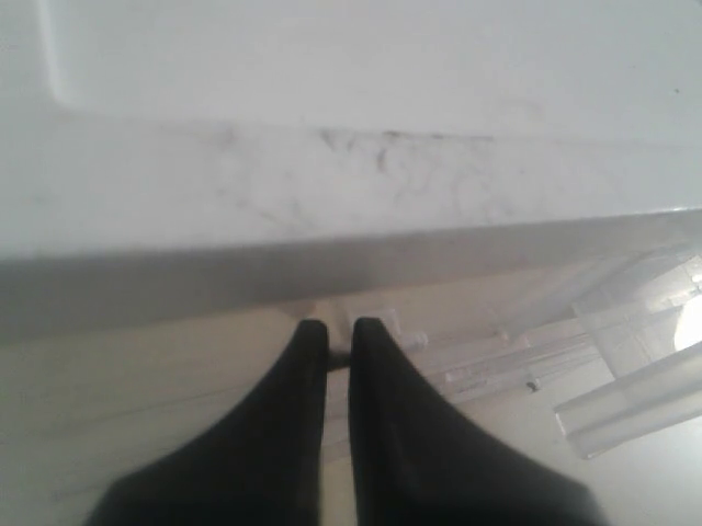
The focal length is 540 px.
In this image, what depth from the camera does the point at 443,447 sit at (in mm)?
67

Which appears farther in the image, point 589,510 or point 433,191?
point 433,191

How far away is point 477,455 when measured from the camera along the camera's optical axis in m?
0.065

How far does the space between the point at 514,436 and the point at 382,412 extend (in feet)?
1.042

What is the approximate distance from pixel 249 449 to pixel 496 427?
326mm

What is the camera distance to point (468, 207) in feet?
0.272

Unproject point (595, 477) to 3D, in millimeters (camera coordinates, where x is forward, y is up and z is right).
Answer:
(367, -161, 166)

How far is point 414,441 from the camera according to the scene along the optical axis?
0.069 m

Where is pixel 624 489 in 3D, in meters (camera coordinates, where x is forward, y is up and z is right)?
(0.373, -0.172, 0.188)

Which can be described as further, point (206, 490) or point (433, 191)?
point (433, 191)

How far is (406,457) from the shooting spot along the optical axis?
64mm

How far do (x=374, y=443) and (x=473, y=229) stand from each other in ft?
0.112

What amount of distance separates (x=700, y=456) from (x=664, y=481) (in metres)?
0.058

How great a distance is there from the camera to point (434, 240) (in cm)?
8.1

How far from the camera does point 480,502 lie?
5.2 cm

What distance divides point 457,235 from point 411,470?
0.036m

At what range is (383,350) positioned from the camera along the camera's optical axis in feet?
0.326

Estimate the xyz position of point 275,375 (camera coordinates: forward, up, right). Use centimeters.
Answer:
(8.9, -2.2, -1.2)

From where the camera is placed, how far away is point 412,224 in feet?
0.249

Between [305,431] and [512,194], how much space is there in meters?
0.050
